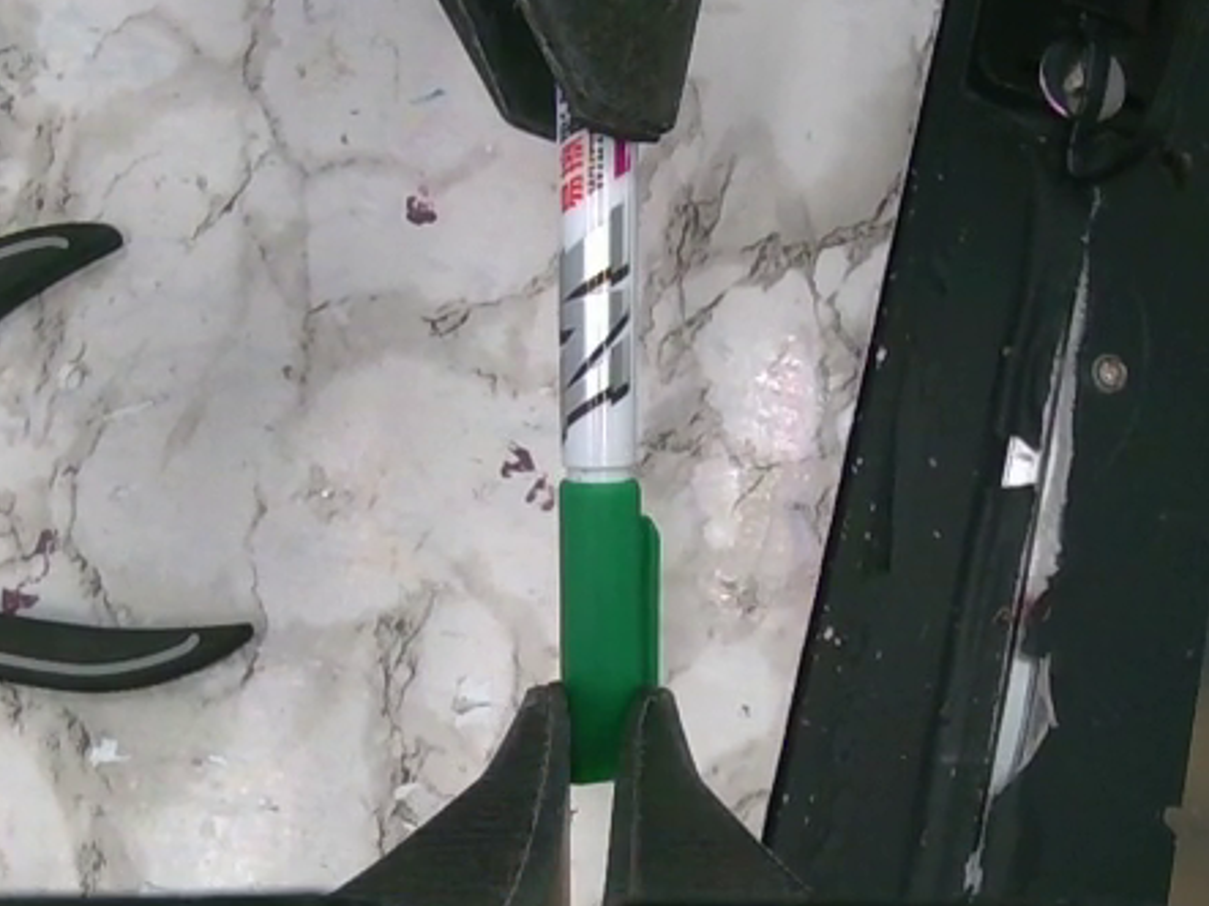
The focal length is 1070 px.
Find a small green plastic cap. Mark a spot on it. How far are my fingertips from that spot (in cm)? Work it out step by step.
Where the fingertips would meet: pixel (607, 714), depth ≈ 14.9 cm
Small green plastic cap: pixel (607, 536), depth ≈ 13.9 cm
Ahead = object depth − fingertip depth = 13.9 − 14.9 = -1.0 cm
Right of the fingertips ≈ 0.0 cm
Down from the fingertips ≈ -2.4 cm
Total distance = √(ahead² + right² + down²) = √((-1.0)² + 0.0² + (-2.4)²) = 2.6 cm
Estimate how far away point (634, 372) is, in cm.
13.8
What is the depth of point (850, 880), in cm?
30.5
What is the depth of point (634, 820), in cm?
9.6
